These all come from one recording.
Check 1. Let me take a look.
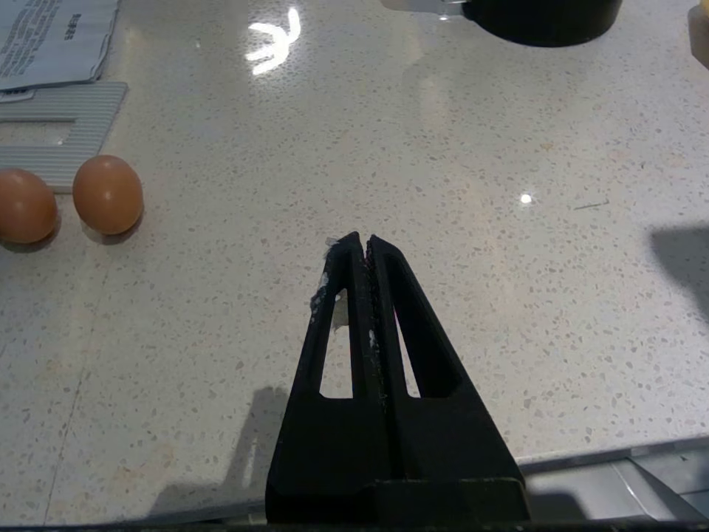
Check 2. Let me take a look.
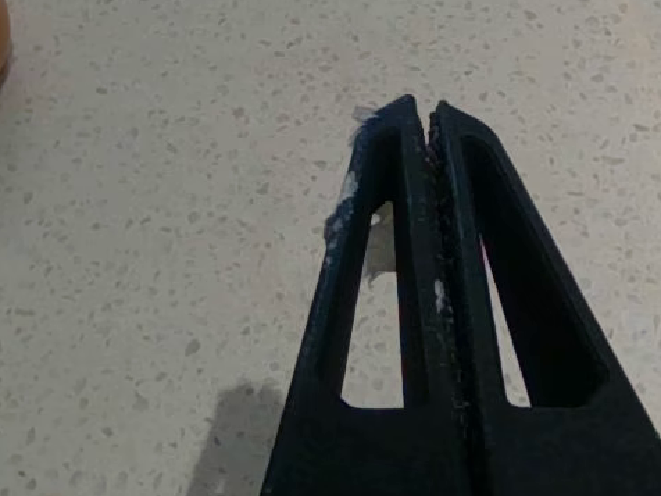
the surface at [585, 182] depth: 29 cm
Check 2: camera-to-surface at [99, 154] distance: 32 cm
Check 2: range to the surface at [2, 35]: 32 cm
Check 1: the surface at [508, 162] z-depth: 35 cm
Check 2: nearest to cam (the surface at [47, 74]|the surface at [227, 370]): The surface at [227, 370]
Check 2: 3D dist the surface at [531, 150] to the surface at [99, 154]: 15 cm
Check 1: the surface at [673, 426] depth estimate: 25 cm
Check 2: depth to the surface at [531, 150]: 30 cm
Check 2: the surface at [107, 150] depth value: 32 cm
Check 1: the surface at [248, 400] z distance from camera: 26 cm
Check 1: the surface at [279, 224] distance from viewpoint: 32 cm
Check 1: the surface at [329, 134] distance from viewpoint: 37 cm
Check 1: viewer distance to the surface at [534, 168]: 35 cm
